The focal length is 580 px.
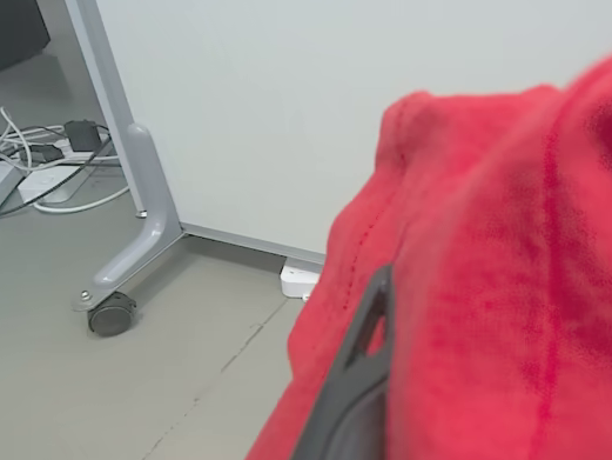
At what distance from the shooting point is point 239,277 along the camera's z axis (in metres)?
0.954

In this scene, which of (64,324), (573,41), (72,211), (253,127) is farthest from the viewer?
(72,211)

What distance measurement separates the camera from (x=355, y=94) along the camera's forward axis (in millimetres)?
662

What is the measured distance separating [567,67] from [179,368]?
61.2 centimetres

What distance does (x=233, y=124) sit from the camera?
785 millimetres

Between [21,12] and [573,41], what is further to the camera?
[21,12]

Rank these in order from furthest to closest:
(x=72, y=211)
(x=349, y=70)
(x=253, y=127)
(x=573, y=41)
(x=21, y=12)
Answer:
1. (x=21, y=12)
2. (x=72, y=211)
3. (x=253, y=127)
4. (x=349, y=70)
5. (x=573, y=41)

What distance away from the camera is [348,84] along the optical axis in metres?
0.660

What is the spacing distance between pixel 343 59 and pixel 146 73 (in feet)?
0.981

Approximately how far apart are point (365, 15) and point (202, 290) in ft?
1.680

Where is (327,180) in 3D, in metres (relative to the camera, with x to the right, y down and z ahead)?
(0.028, -0.064, 0.756)

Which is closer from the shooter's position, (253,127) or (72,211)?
(253,127)

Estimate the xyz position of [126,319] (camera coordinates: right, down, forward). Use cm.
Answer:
(-25.2, 12.8, 88.0)

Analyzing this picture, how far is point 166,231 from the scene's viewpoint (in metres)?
0.947

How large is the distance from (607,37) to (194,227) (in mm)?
668

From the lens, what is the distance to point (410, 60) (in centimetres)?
60.2

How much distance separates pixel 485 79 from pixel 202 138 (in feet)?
1.354

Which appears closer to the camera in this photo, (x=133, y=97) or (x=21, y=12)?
(x=133, y=97)

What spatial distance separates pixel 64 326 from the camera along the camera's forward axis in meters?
0.919

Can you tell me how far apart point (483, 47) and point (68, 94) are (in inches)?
57.60

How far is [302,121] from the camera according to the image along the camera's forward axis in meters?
0.723

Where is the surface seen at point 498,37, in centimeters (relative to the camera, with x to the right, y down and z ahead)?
(18.5, -18.8, 53.9)

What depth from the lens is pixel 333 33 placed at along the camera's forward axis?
2.081ft
